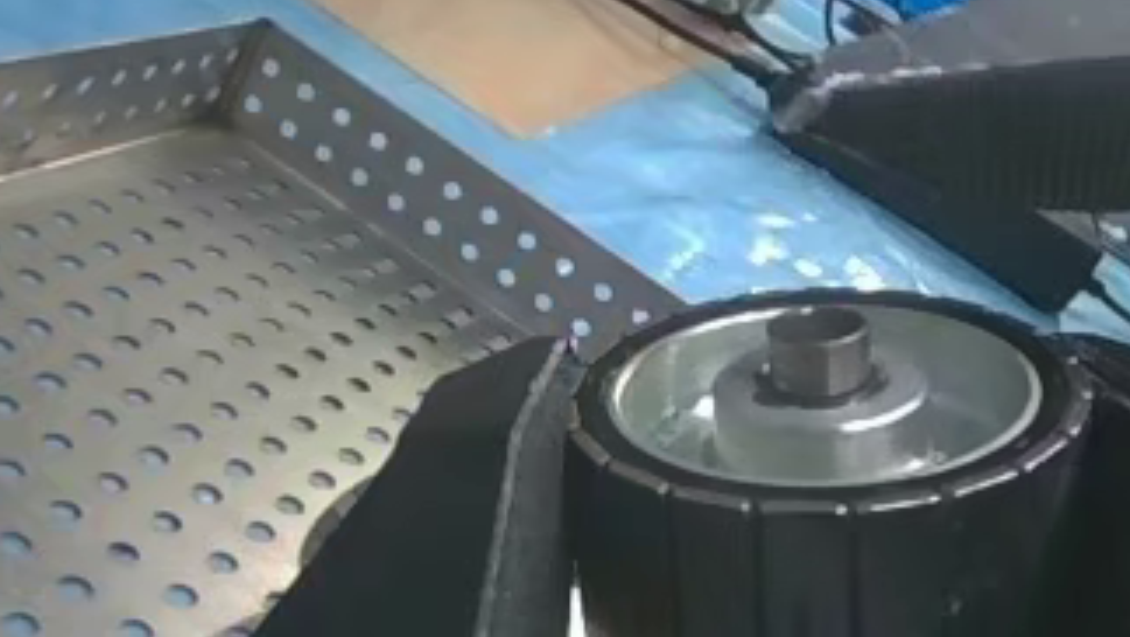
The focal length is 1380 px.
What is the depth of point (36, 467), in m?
0.27
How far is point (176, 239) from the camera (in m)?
0.37
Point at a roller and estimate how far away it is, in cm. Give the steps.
Location: (827, 526)
Edges: (571, 542), (1075, 542)
Apparent size = 1075 - 571 = 504 px
Actual size ≈ 3.4 cm
Depth = focal length × actual size / apparent size = 1380 × 3.4 / 504 = 9.3 cm
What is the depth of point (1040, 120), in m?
0.11
